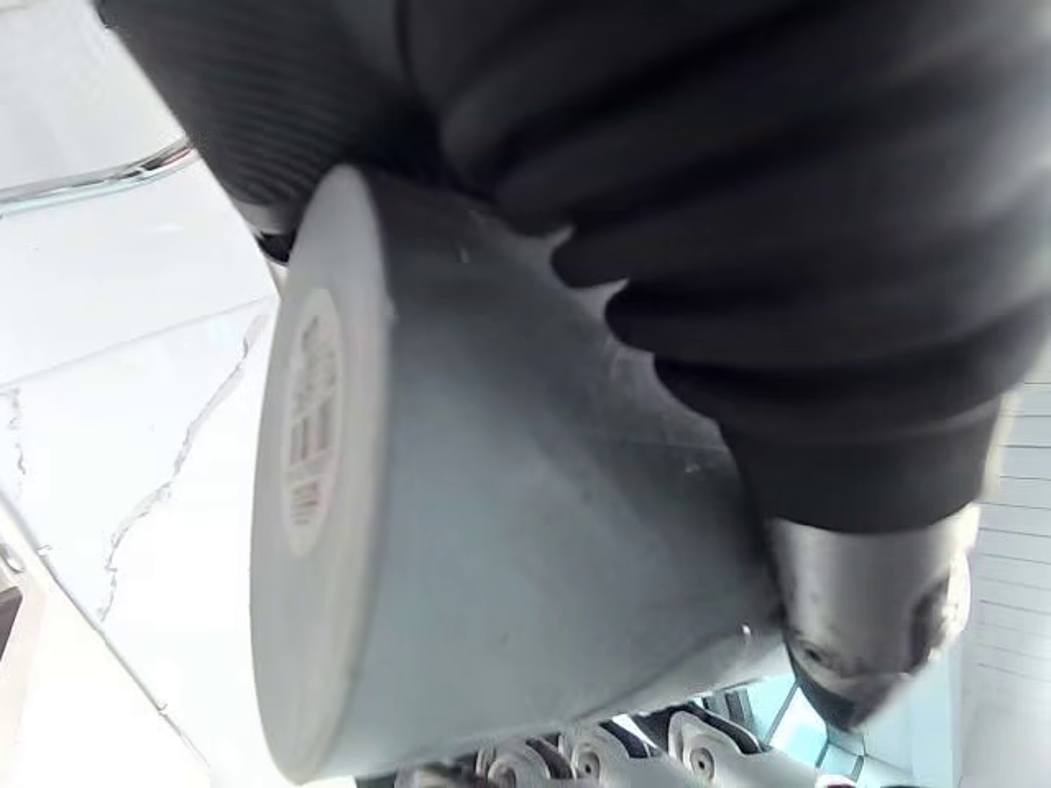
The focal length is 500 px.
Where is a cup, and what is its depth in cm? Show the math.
Location: (491, 540)
Edges: (407, 187), (537, 732)
Apparent size = sqrt((537 - 407)^2 + (732 - 187)^2) = 560 px
Actual size ≈ 7.8 cm
Depth = focal length * actual size / apparent size = 500 * 7.8 / 560 = 7.0 cm
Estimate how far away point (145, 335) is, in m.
0.509
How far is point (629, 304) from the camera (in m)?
0.066
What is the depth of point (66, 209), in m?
0.466
